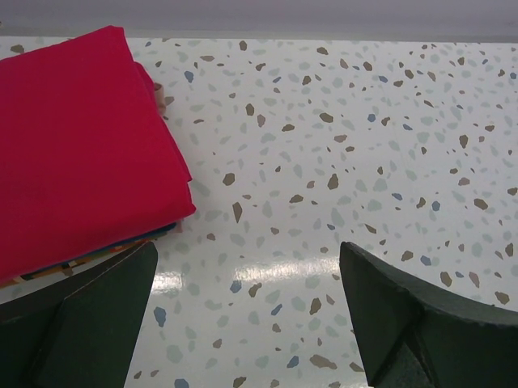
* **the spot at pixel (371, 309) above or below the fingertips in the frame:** below
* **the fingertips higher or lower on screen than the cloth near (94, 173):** lower
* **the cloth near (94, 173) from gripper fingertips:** 0.20 metres
